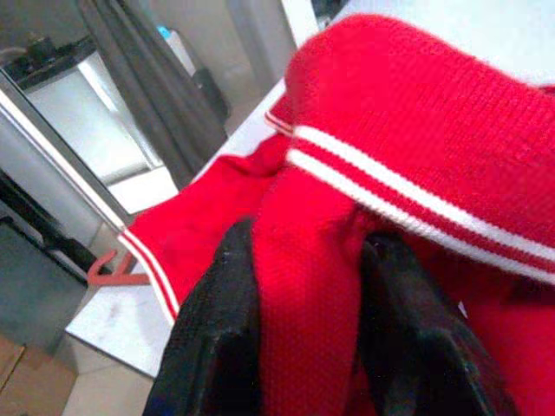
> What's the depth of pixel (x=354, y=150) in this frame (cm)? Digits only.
6.9
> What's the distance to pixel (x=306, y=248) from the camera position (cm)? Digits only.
6.7
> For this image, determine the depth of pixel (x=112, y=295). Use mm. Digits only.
263
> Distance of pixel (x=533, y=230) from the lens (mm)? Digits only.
66
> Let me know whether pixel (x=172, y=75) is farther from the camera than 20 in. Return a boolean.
true
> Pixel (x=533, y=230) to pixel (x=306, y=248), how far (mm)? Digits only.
43
